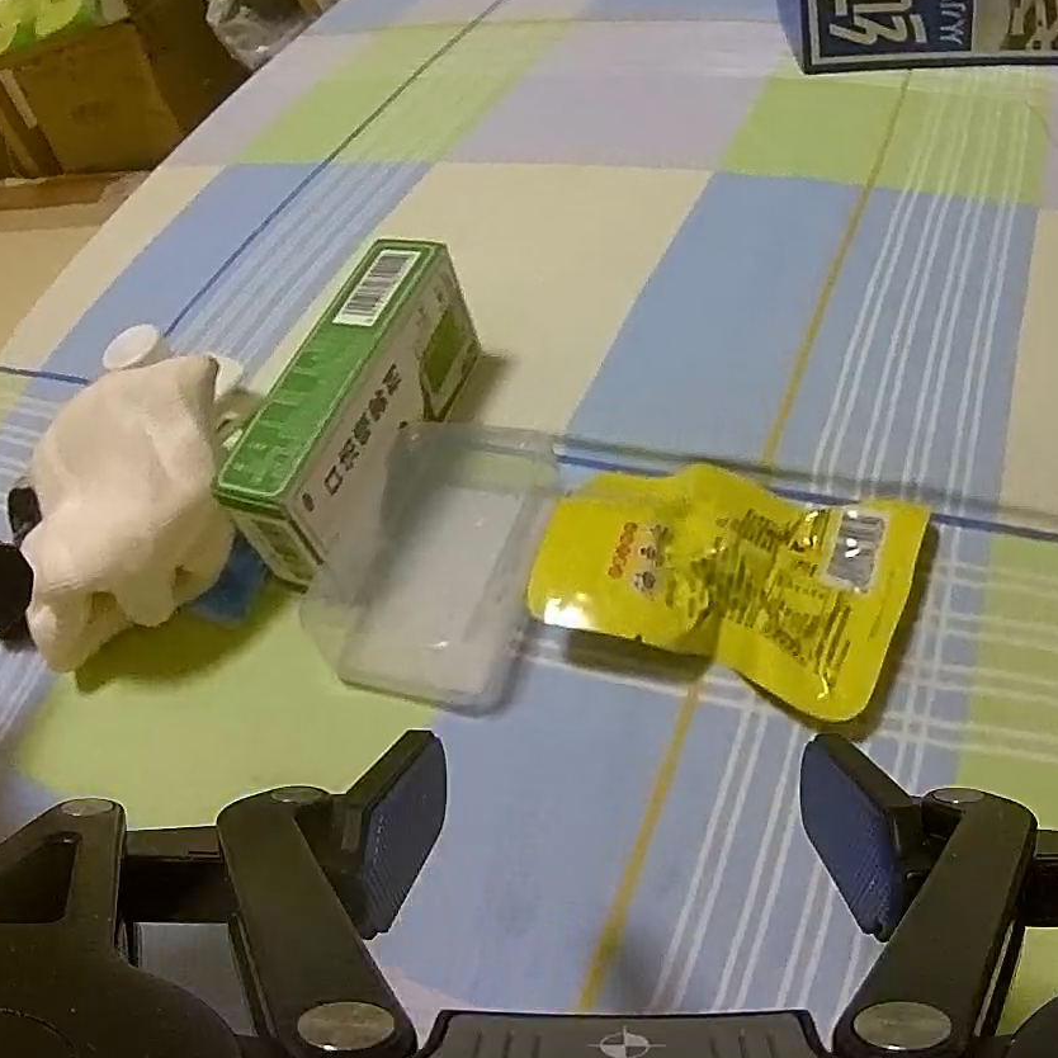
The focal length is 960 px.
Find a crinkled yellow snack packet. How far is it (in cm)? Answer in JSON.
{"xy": [699, 560], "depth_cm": 26.4}
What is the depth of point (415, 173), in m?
0.454
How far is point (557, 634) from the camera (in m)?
0.280
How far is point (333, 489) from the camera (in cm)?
27.9
